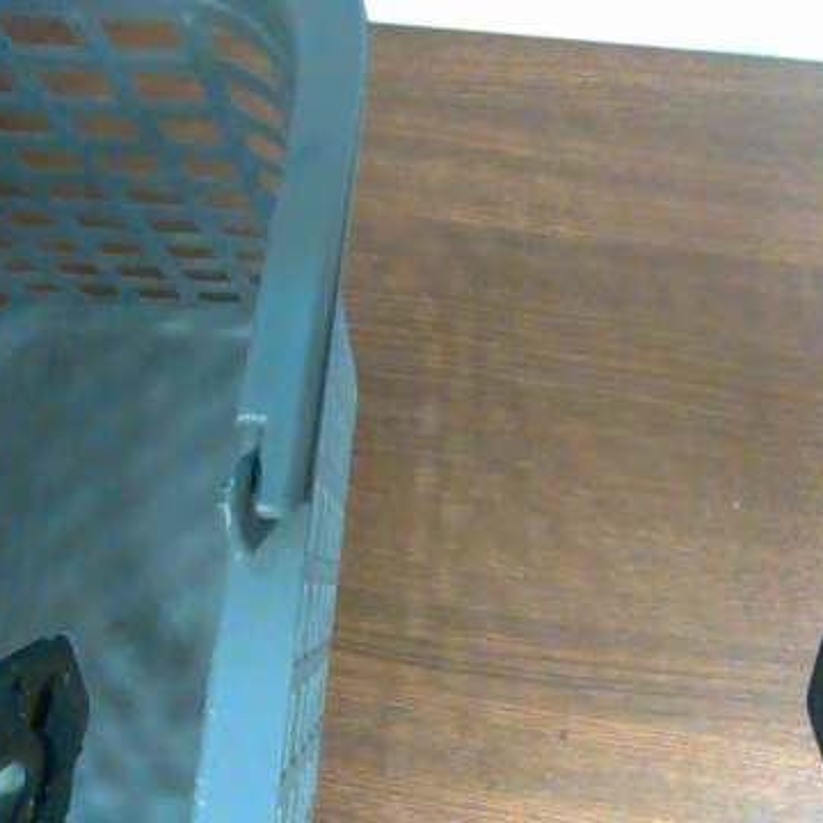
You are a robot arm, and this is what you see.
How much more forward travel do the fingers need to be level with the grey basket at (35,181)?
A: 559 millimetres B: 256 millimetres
B
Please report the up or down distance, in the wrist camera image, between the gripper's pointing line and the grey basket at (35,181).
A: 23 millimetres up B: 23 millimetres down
A
